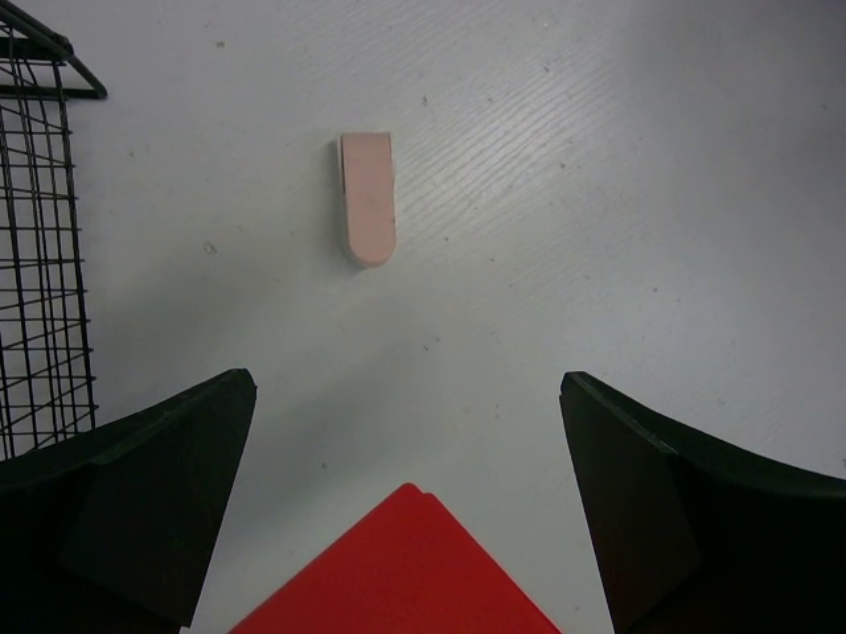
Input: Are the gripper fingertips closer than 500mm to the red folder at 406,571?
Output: yes
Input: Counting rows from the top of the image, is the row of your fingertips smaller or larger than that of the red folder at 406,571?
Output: smaller
